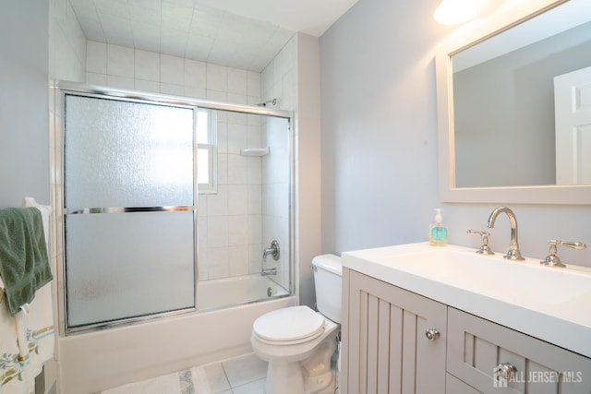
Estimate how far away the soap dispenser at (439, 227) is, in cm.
117.6
